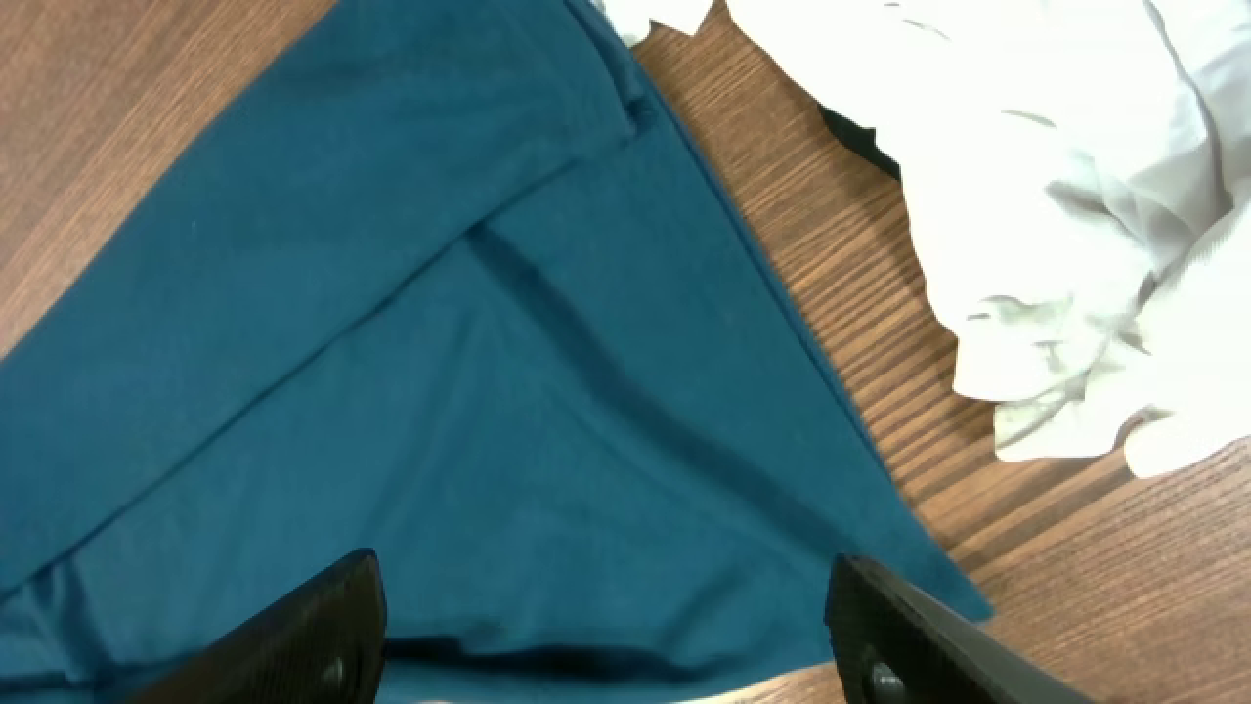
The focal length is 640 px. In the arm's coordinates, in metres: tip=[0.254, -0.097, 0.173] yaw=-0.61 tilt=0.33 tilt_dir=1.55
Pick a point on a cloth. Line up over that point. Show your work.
Cloth: pixel (423, 341)
Going straight down, the gripper lands at: (702, 367)
Offset right in the image ≈ -0.131 m
Offset up in the image ≈ 0.006 m
Image right, in the arm's axes = (cos(yaw), sin(yaw)) = (cos(-0.61), sin(-0.61)) = (0.820, -0.573)
Image up, in the arm's axes = (-sin(yaw), cos(yaw)) = (0.573, 0.820)
Move = offset right × image right + offset up × image up = -0.131 × (0.820, -0.573) + 0.006 × (0.573, 0.820) = (-0.104, 0.080) m
Target = tip + move = (0.254, -0.097) + (-0.104, 0.080) = (0.150, -0.017) m
Length of the move = √((-0.104)² + 0.080²) = 0.131 m
Already lined up (within 0.02 m)? 0.131 ≥ 0.02, so no
